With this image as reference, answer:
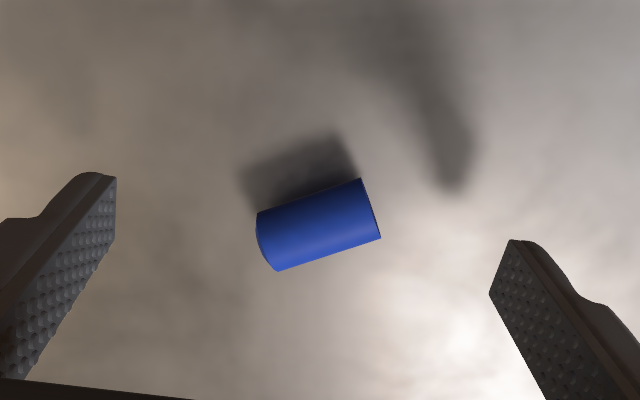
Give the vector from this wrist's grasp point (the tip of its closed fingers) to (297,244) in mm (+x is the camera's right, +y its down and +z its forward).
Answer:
(-5, 2, 6)

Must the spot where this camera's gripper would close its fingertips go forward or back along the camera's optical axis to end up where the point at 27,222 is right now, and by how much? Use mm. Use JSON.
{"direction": "back", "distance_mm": 40}

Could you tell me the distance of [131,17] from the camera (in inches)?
5.86

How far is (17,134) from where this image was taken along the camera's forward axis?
162mm

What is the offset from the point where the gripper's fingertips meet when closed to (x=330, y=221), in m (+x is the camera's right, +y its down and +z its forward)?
(0.005, -0.005, 0.004)

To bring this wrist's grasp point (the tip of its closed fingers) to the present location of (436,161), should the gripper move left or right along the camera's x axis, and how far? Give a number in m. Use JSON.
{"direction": "right", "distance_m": 0.039}

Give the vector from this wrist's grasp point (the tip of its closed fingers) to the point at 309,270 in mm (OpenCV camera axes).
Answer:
(-2, 14, 33)

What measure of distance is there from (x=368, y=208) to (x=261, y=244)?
3.4cm

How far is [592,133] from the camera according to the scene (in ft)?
0.55

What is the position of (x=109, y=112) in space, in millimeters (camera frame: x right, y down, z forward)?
(-63, -26, 160)

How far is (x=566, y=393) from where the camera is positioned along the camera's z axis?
0.380 feet

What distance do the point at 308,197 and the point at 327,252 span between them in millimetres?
18

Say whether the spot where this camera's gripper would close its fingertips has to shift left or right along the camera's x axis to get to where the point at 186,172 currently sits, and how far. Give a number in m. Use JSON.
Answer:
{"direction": "left", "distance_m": 0.041}

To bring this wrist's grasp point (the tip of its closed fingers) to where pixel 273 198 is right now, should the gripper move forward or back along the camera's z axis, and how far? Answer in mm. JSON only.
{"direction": "forward", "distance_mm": 21}

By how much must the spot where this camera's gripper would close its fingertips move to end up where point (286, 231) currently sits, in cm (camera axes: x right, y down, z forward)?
(-0.8, -0.2, 0.6)

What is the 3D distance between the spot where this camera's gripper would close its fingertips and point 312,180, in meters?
0.03

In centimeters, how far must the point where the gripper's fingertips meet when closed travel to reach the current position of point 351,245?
1.5

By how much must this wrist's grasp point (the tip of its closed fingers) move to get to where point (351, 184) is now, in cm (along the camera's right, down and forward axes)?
(1.1, -1.6, 0.8)

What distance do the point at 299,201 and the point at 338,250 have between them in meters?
0.02

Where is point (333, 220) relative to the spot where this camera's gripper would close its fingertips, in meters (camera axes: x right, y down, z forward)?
(0.005, -0.005, 0.004)
